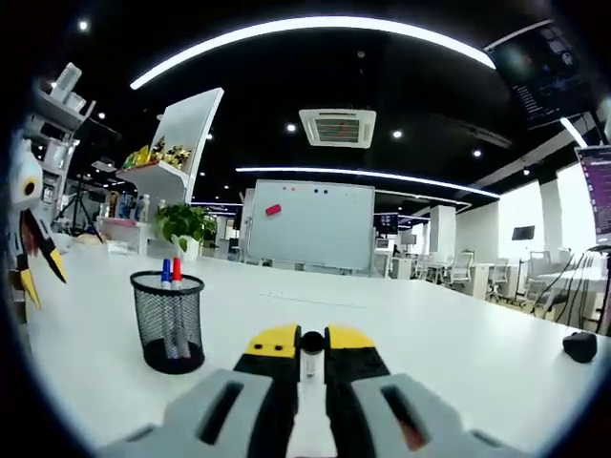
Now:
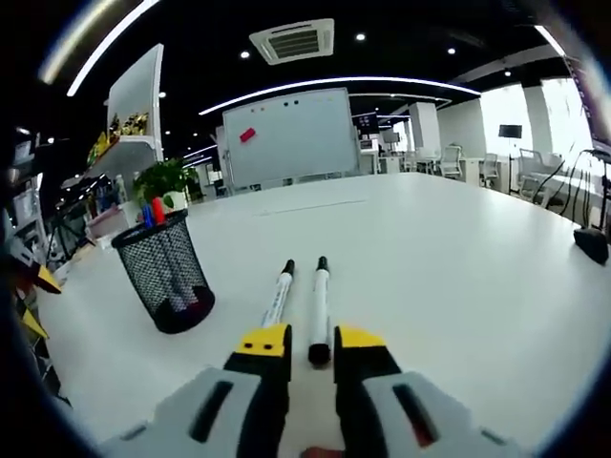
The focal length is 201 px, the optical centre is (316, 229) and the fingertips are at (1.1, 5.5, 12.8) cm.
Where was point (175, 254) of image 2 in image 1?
[182, 314]
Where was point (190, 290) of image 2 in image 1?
[186, 344]
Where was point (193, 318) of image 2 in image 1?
[181, 368]
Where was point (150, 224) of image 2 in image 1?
[167, 277]
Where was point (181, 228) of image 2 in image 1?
[194, 297]
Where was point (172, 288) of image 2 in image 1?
[171, 338]
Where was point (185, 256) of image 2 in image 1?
[190, 318]
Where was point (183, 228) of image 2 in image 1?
[196, 297]
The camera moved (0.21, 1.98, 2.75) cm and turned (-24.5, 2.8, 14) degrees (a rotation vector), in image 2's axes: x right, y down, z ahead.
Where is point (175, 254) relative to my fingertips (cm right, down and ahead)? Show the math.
In image 1: (182, 314)
Lens distortion: too large to triangulate
Depth ≈ 13.6 cm
Right of the camera ≈ -11.7 cm
Down from the camera ≈ 2.0 cm
From the fingertips = (right, down, depth) - fingertips = (-11.7, 2.0, 13.6) - (1.1, 5.5, 12.8) = (-12.8, -3.5, 0.8) cm
If I closed now, would that point be between the fingertips? no
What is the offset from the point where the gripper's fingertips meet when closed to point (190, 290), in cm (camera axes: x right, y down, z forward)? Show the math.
In image 1: (186, 344)
Lens distortion: significant, but it mostly cancels in the depth
Corrected for the turn = (186, 344) rotated by (24.5, -2.8, -14) degrees = (212, 274)
Disparity in x = 212 - 190 = 22 px
Pixels from centre = 212 - 316 = -104 px
Depth = (focal length * move right - pixels from centre * move ahead) / disparity = (201 * 0.21 - (-104) * 2.75) / 22 = (42.21 - (-286)) / 22 = 328.21 / 22 = 14.9 cm
Right of the camera ≈ -11.3 cm
Down from the camera ≈ 5.5 cm
From the fingertips = (right, down, depth) - fingertips = (-11.3, 5.5, 14.9) - (1.1, 5.5, 12.8) = (-12.4, 0.0, 2.1) cm
If I closed now, would that point be between the fingertips? no
